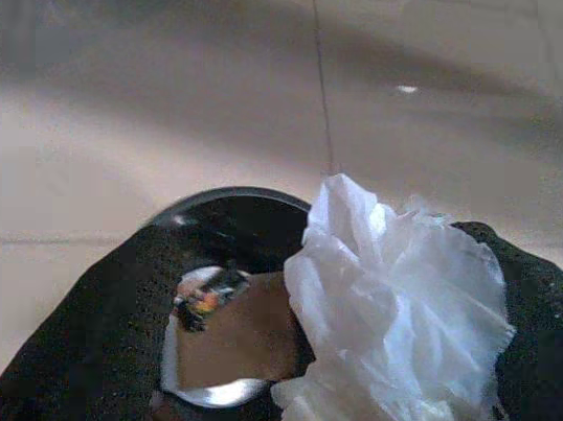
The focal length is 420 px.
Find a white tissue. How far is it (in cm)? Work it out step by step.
Location: (399, 296)
Edges: (299, 318), (507, 323)
Span in the image = sqrt((507 - 299)^2 + (323 - 318)^2) = 208 px
Actual span ≈ 4.0 cm
Depth = focal length * actual span / span in the image = 420 * 4.0 / 208 = 8.1 cm
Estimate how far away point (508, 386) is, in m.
0.068
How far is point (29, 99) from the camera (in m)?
0.620
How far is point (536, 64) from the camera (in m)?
0.892
